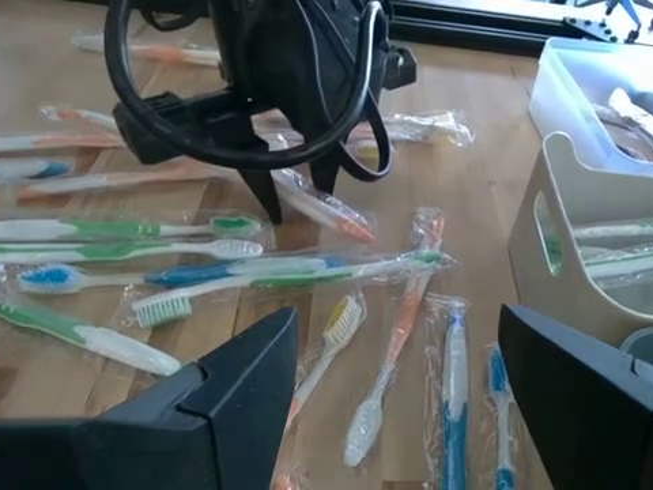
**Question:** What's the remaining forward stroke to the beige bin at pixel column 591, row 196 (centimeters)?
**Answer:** Approx. 19.9 centimeters.

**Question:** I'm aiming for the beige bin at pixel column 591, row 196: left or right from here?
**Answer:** Right.

